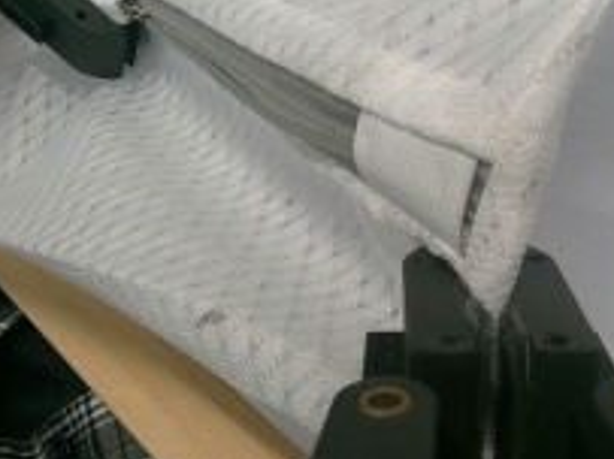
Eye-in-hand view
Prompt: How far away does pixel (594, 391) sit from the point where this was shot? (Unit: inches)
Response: ~2.7 inches

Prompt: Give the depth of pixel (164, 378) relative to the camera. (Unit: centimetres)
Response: ~19.9 centimetres

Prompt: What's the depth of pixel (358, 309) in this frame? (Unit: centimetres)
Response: ~14.5 centimetres

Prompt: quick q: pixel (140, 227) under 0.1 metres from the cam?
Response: nope

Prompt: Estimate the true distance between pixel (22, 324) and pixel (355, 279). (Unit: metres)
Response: ~0.197 metres

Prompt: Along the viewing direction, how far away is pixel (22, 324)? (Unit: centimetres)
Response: ~29.7 centimetres

